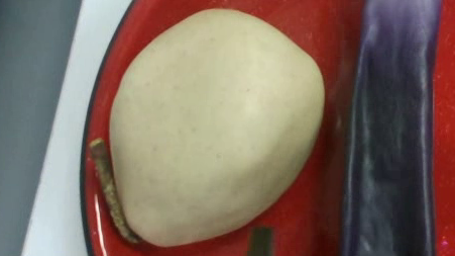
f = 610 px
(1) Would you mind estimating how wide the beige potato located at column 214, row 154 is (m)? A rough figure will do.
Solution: Maybe 0.09 m.
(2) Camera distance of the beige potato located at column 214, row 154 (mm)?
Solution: That's 201 mm.
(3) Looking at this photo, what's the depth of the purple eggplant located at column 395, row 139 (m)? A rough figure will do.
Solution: About 0.22 m from the camera.
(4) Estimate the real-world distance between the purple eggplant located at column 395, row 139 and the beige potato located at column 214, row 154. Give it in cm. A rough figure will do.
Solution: About 7 cm, straight-line.
